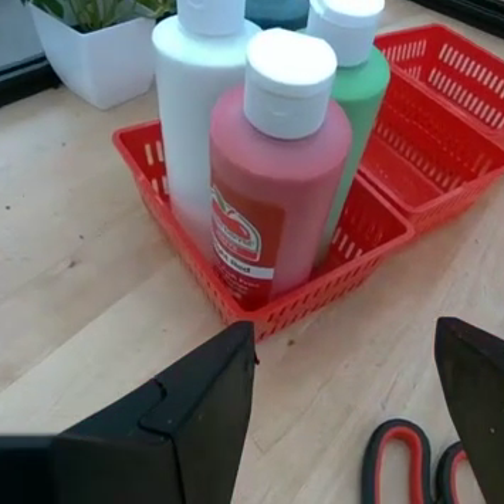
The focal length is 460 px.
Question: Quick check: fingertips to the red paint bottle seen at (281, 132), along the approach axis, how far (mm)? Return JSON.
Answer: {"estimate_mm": 58}

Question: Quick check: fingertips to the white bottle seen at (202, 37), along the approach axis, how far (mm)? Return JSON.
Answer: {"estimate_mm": 104}

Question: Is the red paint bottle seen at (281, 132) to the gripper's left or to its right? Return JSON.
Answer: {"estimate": "left"}

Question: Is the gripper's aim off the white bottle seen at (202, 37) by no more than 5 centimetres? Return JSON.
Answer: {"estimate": false}

